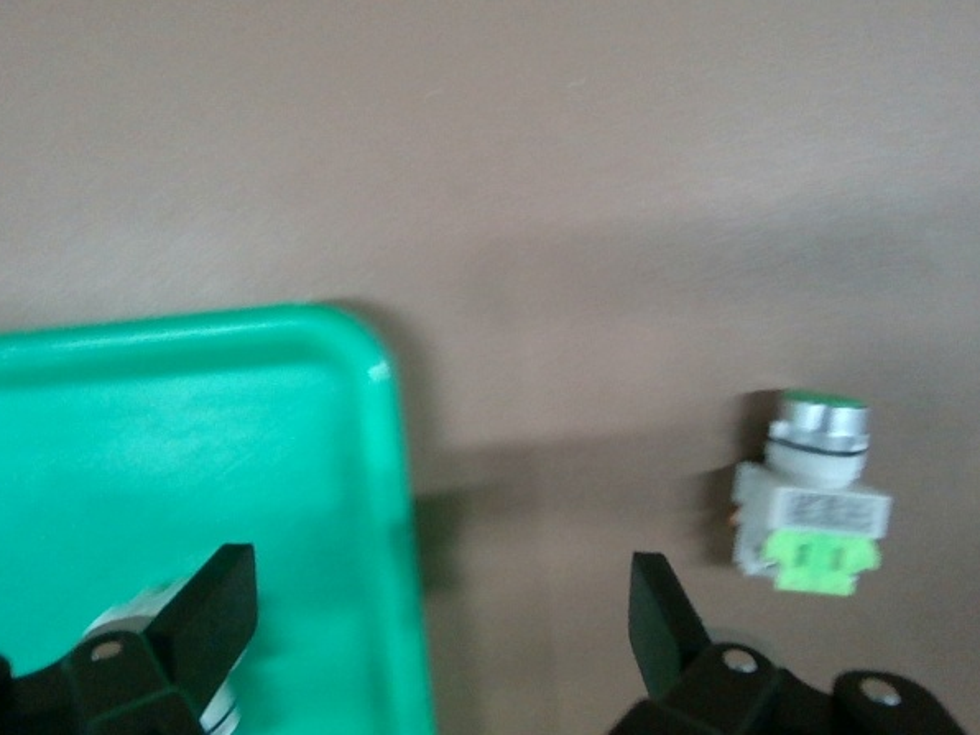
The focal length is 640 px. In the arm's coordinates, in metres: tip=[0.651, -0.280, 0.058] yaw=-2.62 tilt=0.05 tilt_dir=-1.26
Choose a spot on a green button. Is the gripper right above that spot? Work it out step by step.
Green button: at (816, 505)
Where the gripper would land: (453, 514)
Error right in the image ≈ 0.116 m
Error up in the image ≈ 0.009 m
Image right, in the arm's axes = (cos(yaw), sin(yaw)) = (cos(-2.62), sin(-2.62)) = (-0.867, -0.498)
Image up, in the arm's axes = (-sin(yaw), cos(yaw)) = (0.498, -0.867)
Move = error right * image right + error up * image up = 0.116 * (-0.867, -0.498) + 0.009 * (0.498, -0.867) = (-0.096, -0.066) m
Goal = tip + move = (0.651, -0.280) + (-0.096, -0.066) = (0.555, -0.346) m
Length of the move = sqrt((-0.096)^2 + (-0.066)^2) = 0.116 m
Lined up (within 0.02 m)? 0.116 >= 0.02, so no
